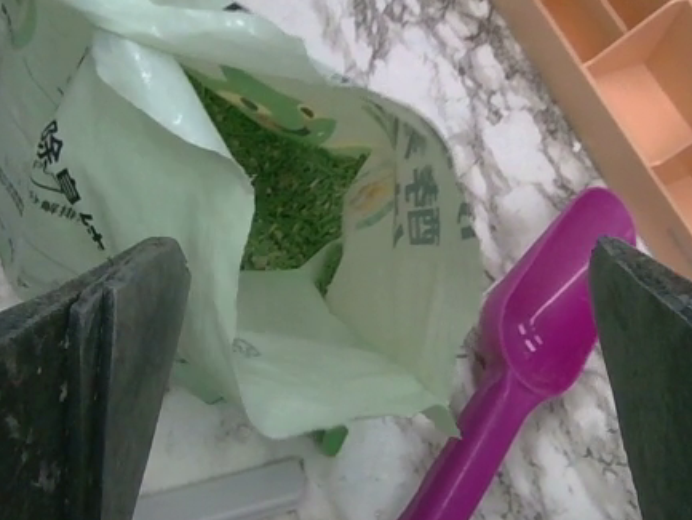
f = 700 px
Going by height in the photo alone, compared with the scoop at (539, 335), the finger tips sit higher.
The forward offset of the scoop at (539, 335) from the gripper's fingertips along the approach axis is 0.082 metres.
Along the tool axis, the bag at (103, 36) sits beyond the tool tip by 0.045 metres.
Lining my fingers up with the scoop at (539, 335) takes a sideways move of 0.073 metres to the right.
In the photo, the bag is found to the left of the gripper.
